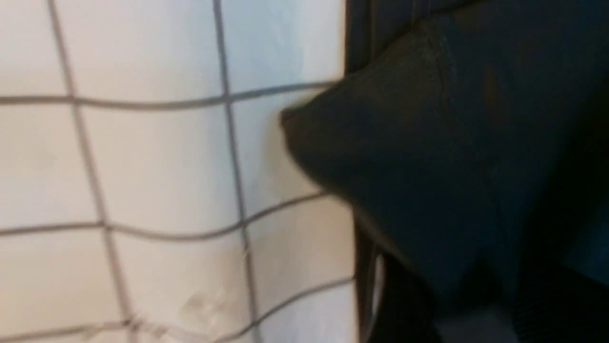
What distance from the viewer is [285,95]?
13.3 cm

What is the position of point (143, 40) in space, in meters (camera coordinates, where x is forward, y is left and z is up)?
(0.114, 0.043, 0.036)

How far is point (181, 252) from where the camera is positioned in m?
0.137

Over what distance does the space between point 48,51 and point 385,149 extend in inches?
3.74

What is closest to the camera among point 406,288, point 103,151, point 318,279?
point 406,288

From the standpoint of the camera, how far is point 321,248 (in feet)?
0.513

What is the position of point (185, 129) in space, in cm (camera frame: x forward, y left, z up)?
(12.5, 3.5, 1.4)

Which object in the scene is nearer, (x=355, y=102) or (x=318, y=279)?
(x=355, y=102)

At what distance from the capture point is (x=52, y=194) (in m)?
0.123

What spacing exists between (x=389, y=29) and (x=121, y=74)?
77mm

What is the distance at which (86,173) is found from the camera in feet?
0.400

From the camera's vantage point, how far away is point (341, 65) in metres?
0.131

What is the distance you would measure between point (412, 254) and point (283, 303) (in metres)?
0.057

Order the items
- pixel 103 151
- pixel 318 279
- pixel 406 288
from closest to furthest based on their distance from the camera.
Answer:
pixel 406 288 → pixel 103 151 → pixel 318 279

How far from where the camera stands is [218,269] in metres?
0.144

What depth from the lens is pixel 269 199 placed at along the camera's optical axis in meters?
0.143

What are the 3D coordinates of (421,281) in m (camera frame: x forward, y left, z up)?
(0.102, -0.027, -0.025)

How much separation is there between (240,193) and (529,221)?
0.098m

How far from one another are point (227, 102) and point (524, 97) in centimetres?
9.6

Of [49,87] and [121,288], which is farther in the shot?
[121,288]

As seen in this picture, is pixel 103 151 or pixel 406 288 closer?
pixel 406 288

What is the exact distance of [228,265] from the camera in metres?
0.145

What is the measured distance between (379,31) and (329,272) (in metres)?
0.086
